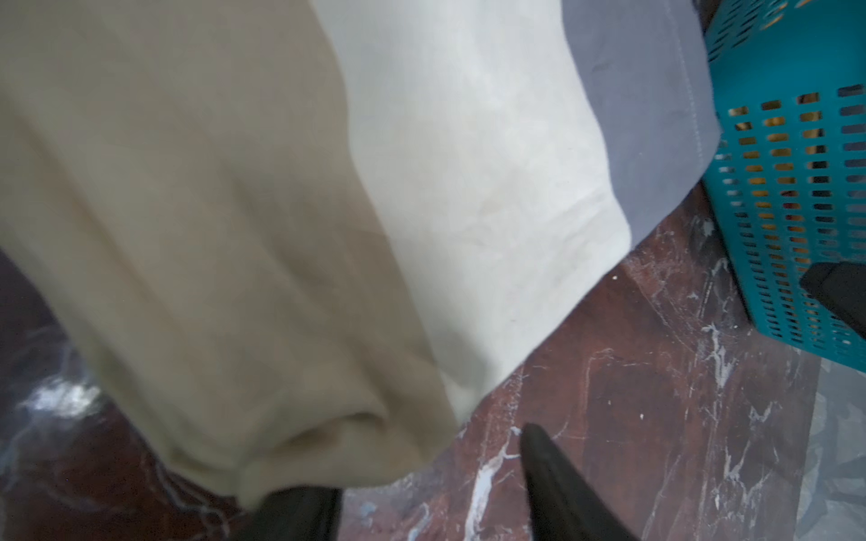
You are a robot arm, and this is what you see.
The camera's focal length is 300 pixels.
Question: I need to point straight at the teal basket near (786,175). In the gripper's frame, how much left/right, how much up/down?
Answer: Right: 218 millimetres, up: 52 millimetres.

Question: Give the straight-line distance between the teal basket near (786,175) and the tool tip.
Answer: 258 millimetres.

